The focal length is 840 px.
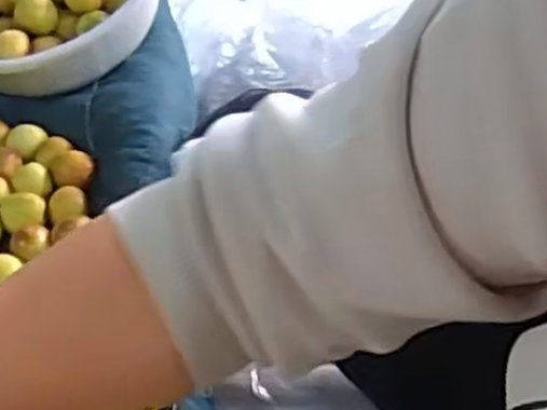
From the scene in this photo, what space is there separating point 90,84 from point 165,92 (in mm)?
80

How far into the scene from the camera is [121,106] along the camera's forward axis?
2.186ft

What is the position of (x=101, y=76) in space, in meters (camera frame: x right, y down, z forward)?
(-0.150, -0.113, 0.713)

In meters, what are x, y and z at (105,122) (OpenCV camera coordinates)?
(-0.135, -0.066, 0.654)

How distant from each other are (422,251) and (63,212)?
0.376 metres

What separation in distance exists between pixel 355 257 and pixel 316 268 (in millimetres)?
18

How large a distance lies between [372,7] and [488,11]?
0.687 meters

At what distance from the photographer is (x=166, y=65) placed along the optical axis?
714 mm

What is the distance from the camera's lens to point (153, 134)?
0.638 meters

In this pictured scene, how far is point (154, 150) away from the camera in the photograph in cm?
62.7

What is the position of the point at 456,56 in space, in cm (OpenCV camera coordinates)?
(5.9, -4.9, 28.0)

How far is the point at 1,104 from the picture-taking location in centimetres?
70.7

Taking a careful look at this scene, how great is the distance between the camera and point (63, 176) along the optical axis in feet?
2.112

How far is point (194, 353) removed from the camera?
36.4 centimetres

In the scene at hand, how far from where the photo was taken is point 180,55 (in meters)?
0.741

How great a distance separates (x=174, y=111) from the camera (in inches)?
26.03
